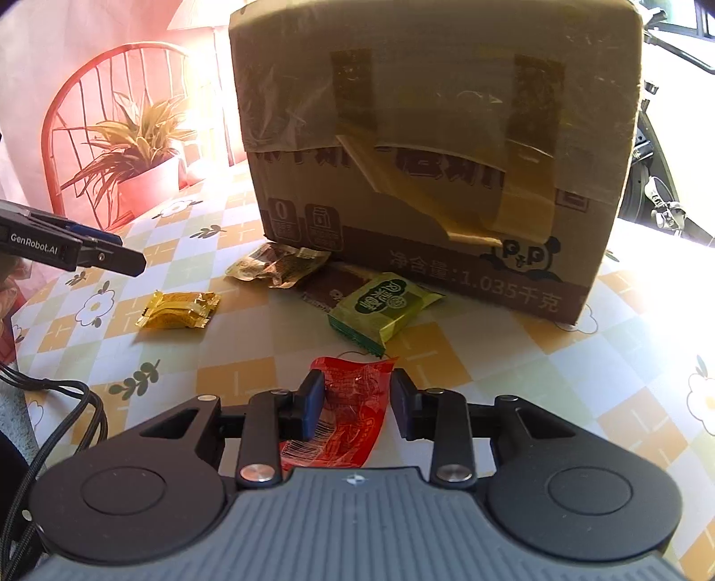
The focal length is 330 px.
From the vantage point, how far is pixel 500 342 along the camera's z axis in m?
0.202

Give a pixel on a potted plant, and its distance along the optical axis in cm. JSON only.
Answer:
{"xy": [143, 174], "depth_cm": 49.2}

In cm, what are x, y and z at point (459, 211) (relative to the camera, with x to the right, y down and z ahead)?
(6.6, -5.3, 20.1)

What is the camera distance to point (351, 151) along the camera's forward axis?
0.165 metres

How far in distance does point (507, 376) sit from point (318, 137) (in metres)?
0.200

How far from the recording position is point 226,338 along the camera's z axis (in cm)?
22.8

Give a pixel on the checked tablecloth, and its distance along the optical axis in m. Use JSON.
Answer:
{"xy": [514, 380], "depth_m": 0.178}

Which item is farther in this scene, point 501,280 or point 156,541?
point 501,280

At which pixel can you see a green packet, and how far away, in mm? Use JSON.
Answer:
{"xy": [384, 309], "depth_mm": 213}

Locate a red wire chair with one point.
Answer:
(67,112)

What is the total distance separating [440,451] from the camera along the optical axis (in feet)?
0.211

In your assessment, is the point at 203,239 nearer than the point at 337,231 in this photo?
No

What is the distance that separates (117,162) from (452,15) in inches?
22.19

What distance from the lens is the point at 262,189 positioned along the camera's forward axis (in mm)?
284

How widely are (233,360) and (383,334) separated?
102 mm

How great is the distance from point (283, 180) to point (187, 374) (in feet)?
0.562

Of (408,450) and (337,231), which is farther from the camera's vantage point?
(337,231)

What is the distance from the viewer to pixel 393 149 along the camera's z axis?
7.79 inches

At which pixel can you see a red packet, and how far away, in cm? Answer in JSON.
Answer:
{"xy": [353, 416], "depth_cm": 13.7}

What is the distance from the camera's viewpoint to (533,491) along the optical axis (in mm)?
47

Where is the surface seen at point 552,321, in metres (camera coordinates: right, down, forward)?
(0.141, 0.019, 0.210)

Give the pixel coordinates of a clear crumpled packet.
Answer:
[277, 266]

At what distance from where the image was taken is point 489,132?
15.8cm
